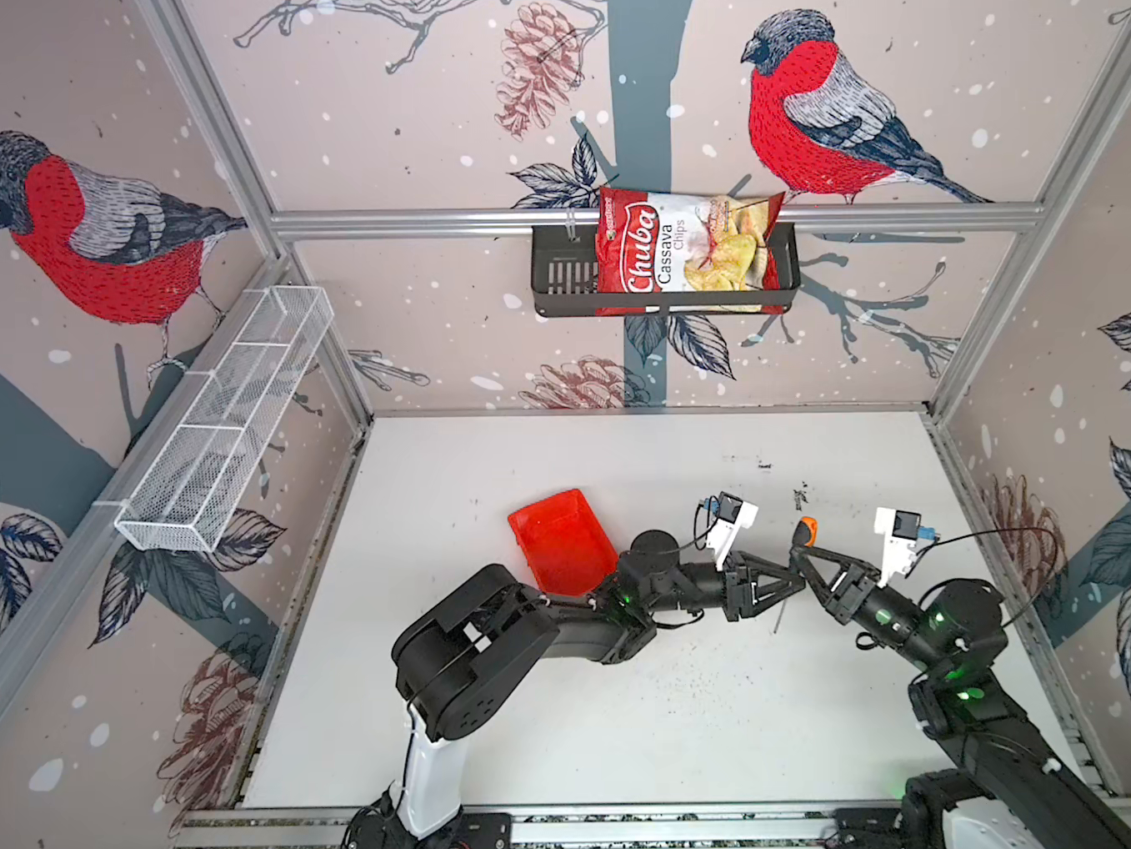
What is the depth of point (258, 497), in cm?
95.2
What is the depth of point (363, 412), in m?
1.246
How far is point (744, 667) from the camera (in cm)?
89.6
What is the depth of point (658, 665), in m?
0.900
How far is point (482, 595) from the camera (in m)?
0.536
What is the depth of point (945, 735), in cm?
60.7
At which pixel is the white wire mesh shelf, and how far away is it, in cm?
(238, 395), 82.7 cm
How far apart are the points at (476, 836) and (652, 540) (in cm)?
43.5
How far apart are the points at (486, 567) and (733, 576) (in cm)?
30.1
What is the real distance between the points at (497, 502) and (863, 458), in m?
0.698
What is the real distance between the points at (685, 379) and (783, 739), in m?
0.683
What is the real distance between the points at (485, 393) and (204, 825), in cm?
80.7
